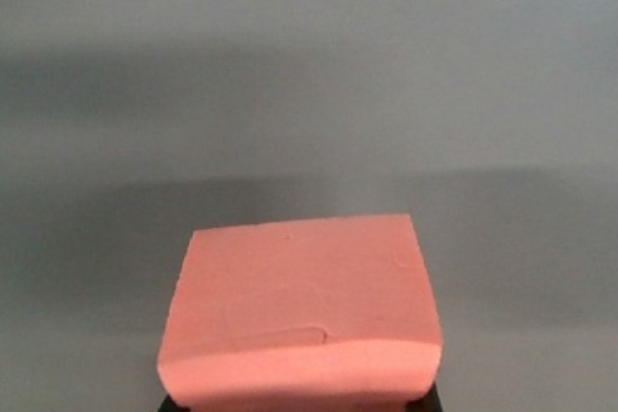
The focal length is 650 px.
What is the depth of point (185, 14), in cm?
27.2
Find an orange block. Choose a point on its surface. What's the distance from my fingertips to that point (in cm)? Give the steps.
Where the fingertips would meet: at (304, 407), depth ≈ 16.4 cm
Orange block: at (300, 344), depth ≈ 13.5 cm
Ahead = object depth - fingertip depth = 13.5 - 16.4 = -2.9 cm
Right of the fingertips ≈ 0.1 cm
Down from the fingertips ≈ -2.4 cm
Total distance = sqrt(ahead^2 + right^2 + down^2) = sqrt((-2.9)^2 + 0.1^2 + (-2.4)^2) = 3.8 cm
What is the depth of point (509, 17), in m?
0.262
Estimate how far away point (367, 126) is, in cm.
28.0
